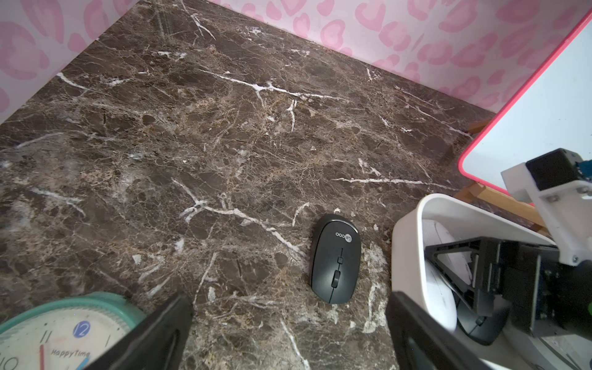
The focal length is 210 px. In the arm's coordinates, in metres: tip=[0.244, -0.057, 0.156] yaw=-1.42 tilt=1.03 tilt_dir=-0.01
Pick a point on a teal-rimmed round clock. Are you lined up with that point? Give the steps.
Teal-rimmed round clock: pixel (64, 327)
Where the gripper would land if lowered straight down: (254, 310)
Gap right in the image ≈ -0.143 m
Gap up in the image ≈ -0.012 m
Image right, in the arm's axes = (cos(yaw), sin(yaw)) = (cos(-1.42), sin(-1.42)) = (0.150, -0.989)
Image up, in the arm's axes = (-sin(yaw), cos(yaw)) = (0.989, 0.150)
Move = gap right × image right + gap up × image up = -0.143 × (0.150, -0.989) + (-0.012) × (0.989, 0.150) = (-0.033, 0.140) m
Goal = tip + move = (0.244, -0.057) + (-0.033, 0.140) = (0.211, 0.083) m
Distance to move = √((-0.033)² + 0.140²) = 0.144 m
Lined up (within 0.02 m)? 0.144 ≥ 0.02, so no
